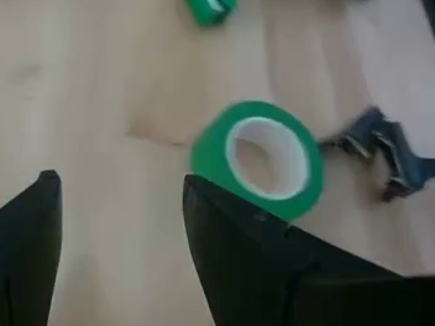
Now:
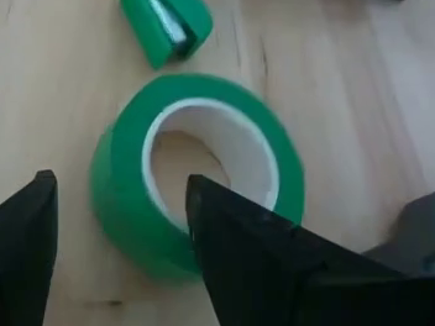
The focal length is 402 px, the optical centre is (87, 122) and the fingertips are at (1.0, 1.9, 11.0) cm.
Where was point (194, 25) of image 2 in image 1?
[227, 1]
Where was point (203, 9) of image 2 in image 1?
out of view
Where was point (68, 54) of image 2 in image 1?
[151, 21]
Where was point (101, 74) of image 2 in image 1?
[170, 35]
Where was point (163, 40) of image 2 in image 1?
[209, 13]
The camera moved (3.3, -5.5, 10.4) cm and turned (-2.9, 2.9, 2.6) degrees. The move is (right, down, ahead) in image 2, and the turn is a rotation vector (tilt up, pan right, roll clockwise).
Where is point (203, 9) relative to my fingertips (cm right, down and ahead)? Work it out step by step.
In image 1: out of view, so can't triangulate
Estimated depth ≈ 15.3 cm
Right of the camera = (x - centre x) · depth / focal length = (203 - 87) · 15.3 / 402 = 4.4 cm
Down from the camera = (y - centre y) · depth / focal length = (9 - 122) · 15.3 / 402 = -4.3 cm
Offset = (right, down, depth) - fingertips = (4.4, -4.3, 15.3) - (1.0, 1.9, 11.0) = (3.4, -6.2, 4.3) cm
Between the fingers? no
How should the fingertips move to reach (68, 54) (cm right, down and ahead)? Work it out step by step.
In image 1: (151, 21)
Lens distortion: small
Corrected for the turn = (151, 21) rotated by (2.9, -2.9, -2.6) degrees = (126, -3)
Shift in x = 126 - 68 = 58 px
Pixels from centre = 126 - 87 = 39 px
Depth = (focal length · move right - pixels from centre · move ahead) / shift = (402 · 3.3 - 39 · 10.4) / 58 = (1326.6 - 405.6) / 58 = 921 / 58 = 15.9 cm
Right of the camera = (x - centre x) · depth / focal length = (68 - 87) · 15.9 / 402 = -0.8 cm
Down from the camera = (y - centre y) · depth / focal length = (54 - 122) · 15.9 / 402 = -2.7 cm
Offset = (right, down, depth) - fingertips = (-0.8, -2.7, 15.9) - (1.0, 1.9, 11.0) = (-1.8, -4.6, 4.9) cm
Between the fingers? no
